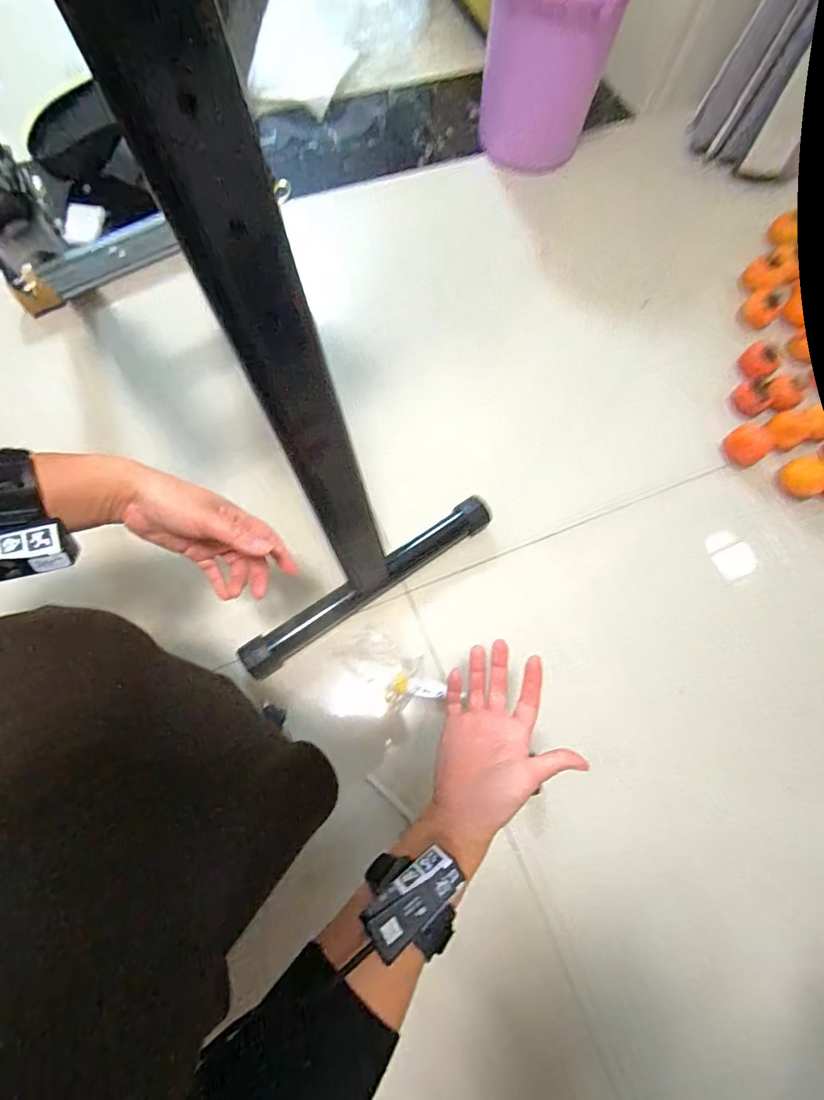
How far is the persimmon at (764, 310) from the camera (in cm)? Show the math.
Edges: (739, 307), (783, 307)
True size ≈ 7.5 cm
Size in the image = 783 - 739 = 44 px
Focal length ≈ 470 px
Distance = focal length * true size / size in the image = 470 * 7.5 / 44 = 80.1 cm
